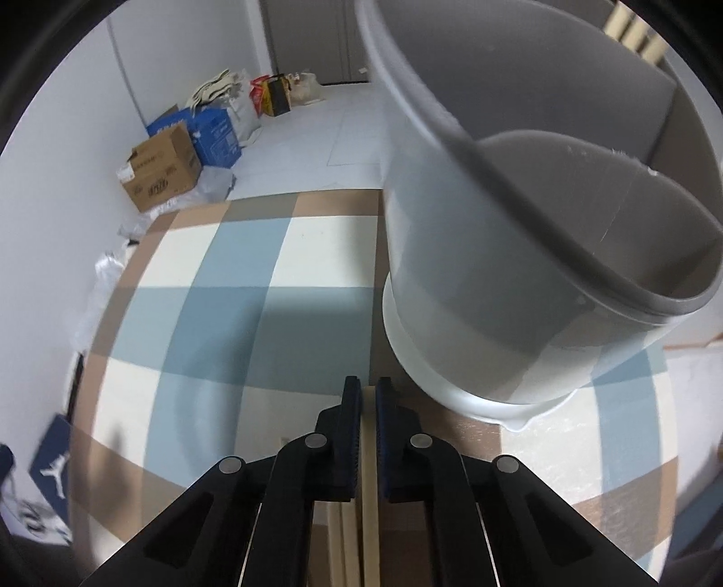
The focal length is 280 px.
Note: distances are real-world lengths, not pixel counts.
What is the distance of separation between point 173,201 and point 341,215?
35.21 inches

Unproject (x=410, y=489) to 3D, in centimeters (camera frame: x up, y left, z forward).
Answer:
(-4.7, -1.1, 6.4)

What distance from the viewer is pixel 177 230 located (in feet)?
0.627

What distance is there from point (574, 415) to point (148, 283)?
291mm

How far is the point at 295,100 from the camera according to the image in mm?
1321

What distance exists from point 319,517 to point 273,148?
1.360 meters

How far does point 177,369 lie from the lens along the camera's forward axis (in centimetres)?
13.1

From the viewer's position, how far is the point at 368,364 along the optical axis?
132 mm

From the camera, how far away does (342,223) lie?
0.180m

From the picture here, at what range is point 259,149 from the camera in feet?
3.527

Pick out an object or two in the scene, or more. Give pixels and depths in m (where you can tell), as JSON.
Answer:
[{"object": "chopsticks", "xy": [369, 519], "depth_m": 0.092}, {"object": "holder", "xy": [520, 280]}]

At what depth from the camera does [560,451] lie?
100mm

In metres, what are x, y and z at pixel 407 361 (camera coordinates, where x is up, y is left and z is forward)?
(-0.022, -0.017, 0.123)

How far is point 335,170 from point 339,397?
984 mm

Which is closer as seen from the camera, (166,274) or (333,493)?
(333,493)

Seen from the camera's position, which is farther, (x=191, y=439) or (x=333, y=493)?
(x=191, y=439)

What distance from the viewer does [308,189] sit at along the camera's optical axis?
872 millimetres

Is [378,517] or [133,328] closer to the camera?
[378,517]
